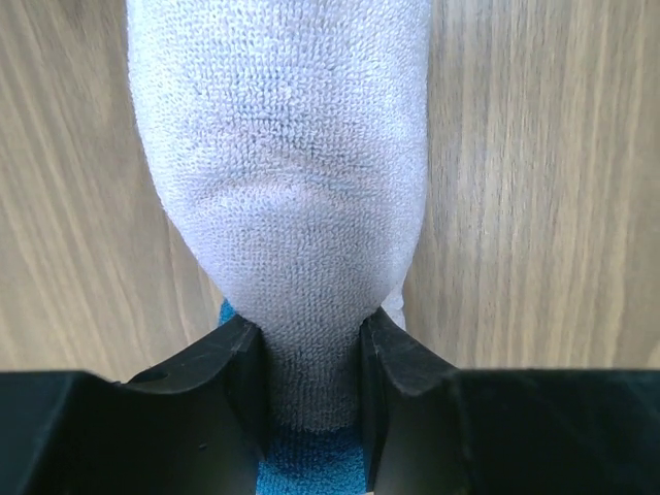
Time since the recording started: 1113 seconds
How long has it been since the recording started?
It has been 1113 seconds since the recording started.
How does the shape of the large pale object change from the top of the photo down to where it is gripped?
It is wide at the top and narrows to a pinched neck where it is gripped.
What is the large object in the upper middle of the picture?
It is a piece of pale terry cloth, like a folded or rolled towel.
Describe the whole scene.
Two black gripper jaws come in from the bottom corners and pinch a pale, whitish terry cloth between them. Some bright blue cloth shows around and below the pinched part. Behind it is a brown surface with a wood grain.
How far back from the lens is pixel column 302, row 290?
~10.2cm
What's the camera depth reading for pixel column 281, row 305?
~10.3cm
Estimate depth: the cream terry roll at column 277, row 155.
~9.5cm
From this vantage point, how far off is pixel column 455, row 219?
~17.5cm
